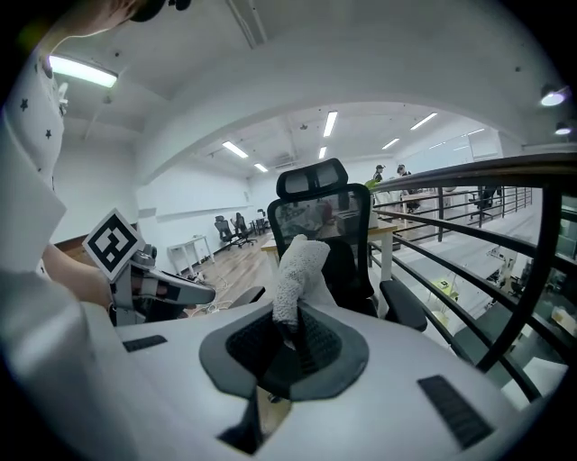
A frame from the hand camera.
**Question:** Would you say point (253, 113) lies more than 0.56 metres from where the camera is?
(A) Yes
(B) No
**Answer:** (A) Yes

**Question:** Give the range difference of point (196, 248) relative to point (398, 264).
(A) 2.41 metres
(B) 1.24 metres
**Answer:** (A) 2.41 metres

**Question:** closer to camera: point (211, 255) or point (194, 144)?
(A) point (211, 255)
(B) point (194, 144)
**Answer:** (B) point (194, 144)

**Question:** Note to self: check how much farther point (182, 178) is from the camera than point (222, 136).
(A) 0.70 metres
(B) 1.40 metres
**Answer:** (B) 1.40 metres

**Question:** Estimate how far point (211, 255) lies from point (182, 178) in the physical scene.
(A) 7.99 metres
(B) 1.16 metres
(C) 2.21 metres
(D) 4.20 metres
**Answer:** (C) 2.21 metres

